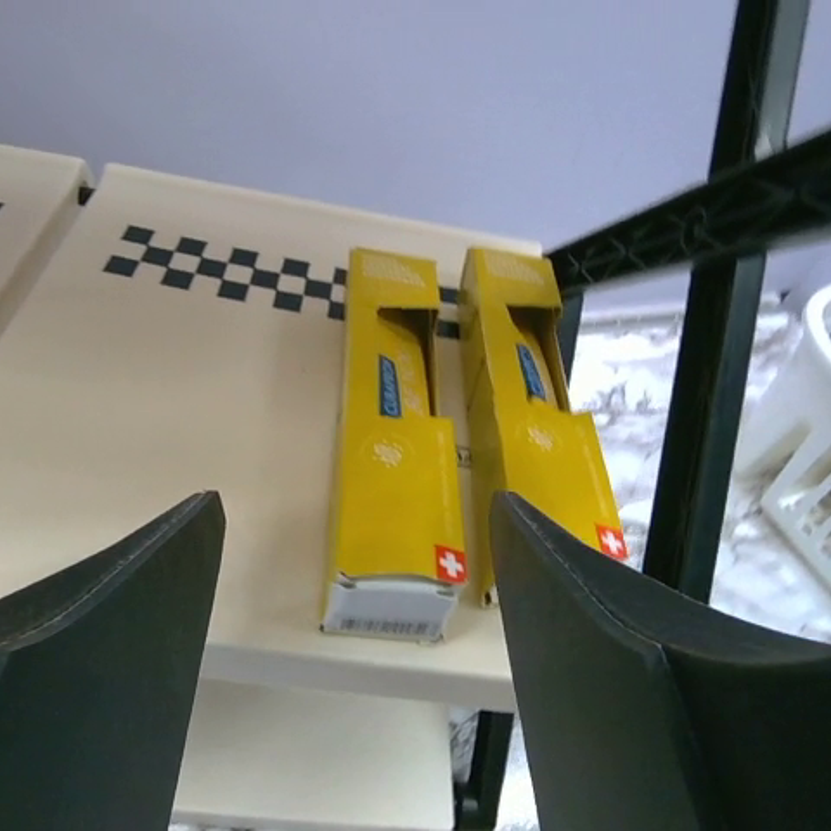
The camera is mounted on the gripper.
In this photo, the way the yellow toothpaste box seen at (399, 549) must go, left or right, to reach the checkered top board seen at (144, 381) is left.
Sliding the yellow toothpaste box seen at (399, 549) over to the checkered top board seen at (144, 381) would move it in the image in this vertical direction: up.
